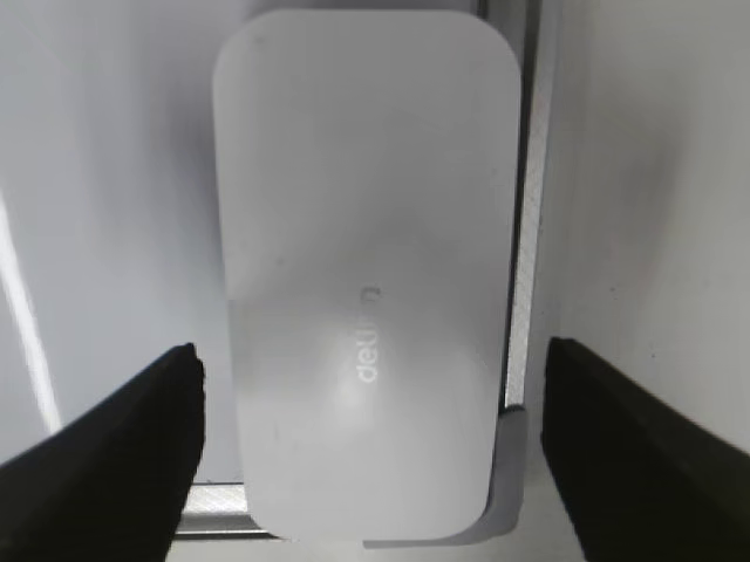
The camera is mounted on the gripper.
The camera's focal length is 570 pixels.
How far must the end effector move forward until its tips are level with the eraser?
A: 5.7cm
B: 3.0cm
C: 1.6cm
C
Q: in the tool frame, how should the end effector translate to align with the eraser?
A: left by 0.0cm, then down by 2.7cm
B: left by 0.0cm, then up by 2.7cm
B
